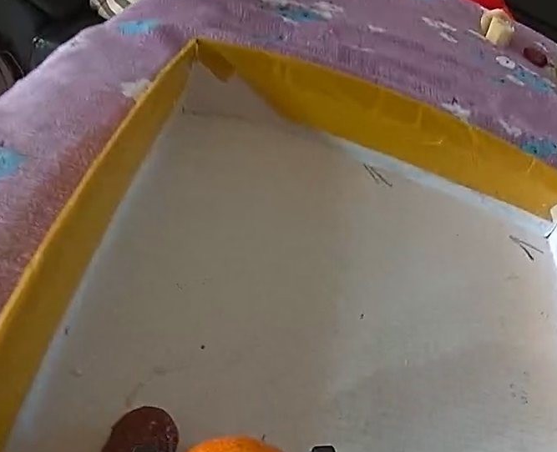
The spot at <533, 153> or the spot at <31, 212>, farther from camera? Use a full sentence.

Comparing the spot at <31, 212> and the spot at <533, 153>, the more distant object is the spot at <533, 153>.

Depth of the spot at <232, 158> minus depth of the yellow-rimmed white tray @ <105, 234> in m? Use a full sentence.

The difference in camera distance, the spot at <232, 158> minus the yellow-rimmed white tray @ <105, 234>, is 0.057 metres.

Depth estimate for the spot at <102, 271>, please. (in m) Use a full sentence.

The range from the camera to the spot at <102, 271> is 0.175 metres.

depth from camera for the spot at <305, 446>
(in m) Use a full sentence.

From the lens, the spot at <305, 446> is about 0.152 metres away.

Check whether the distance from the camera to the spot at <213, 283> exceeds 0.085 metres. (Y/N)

Y.

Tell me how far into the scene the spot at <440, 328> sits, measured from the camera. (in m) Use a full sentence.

The depth of the spot at <440, 328> is 0.204 metres.

